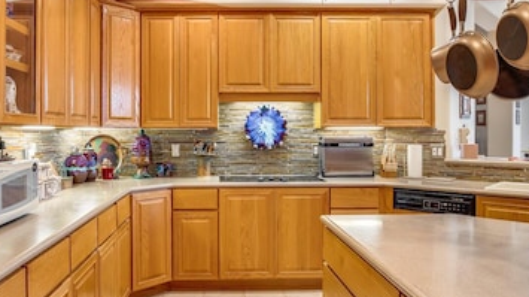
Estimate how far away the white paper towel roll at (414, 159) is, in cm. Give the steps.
Endpoints: (414, 143), (414, 178)
True size: about 30.9 cm
Apparent size = 178 - 143 = 35 px
Focal length: about 410 px
Distance = focal length * true size / apparent size = 410 * 30.9 / 35 = 362.0 cm
